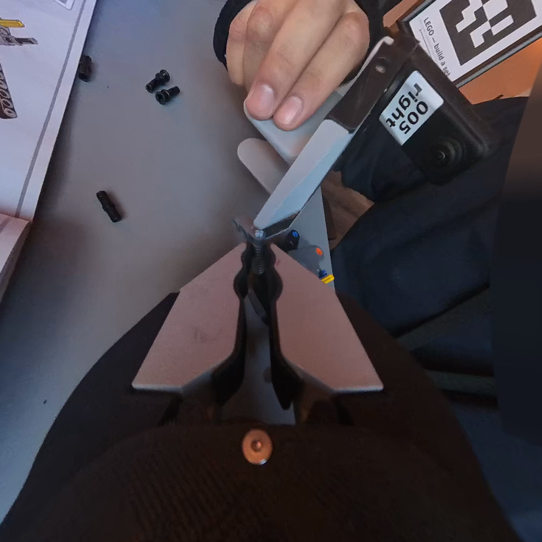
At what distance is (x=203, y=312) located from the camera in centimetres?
8.6

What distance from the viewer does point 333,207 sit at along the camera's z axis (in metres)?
1.883

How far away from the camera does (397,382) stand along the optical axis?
0.221 ft

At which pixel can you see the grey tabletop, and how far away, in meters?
[127,150], 0.147 meters

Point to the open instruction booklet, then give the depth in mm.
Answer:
[5,97], 110 mm

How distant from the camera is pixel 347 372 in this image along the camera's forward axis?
0.069 m

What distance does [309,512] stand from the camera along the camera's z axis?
1.67 inches

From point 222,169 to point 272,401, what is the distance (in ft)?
0.563

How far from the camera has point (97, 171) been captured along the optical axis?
0.430 ft

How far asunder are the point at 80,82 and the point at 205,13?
199mm

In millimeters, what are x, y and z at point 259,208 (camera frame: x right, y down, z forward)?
(-11, -52, 214)

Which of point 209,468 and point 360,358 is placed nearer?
point 209,468

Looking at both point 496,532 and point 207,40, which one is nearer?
point 496,532

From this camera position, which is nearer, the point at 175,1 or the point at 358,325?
the point at 358,325

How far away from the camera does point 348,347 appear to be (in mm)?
76

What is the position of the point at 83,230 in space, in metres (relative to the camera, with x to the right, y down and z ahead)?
(-0.091, -0.019, 0.118)

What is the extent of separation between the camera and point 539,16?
2.039 feet

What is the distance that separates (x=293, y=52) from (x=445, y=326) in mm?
243

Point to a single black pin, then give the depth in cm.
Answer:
(109, 205), 12.6 cm

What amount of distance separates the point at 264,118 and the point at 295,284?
0.095 m
